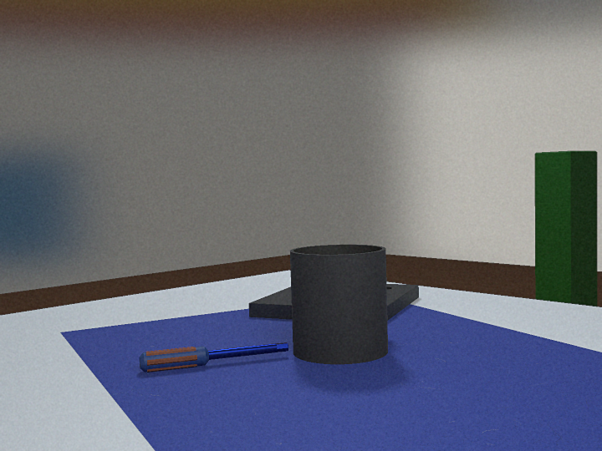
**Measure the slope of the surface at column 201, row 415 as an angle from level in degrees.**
around 0°

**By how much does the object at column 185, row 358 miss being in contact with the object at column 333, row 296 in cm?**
around 0.5 centimetres

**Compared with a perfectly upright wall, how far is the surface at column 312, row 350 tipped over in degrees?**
around 0°

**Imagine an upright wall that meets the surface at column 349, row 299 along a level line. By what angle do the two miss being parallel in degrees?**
around 0°

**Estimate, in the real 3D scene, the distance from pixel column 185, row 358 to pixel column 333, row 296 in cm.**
around 12.5 centimetres

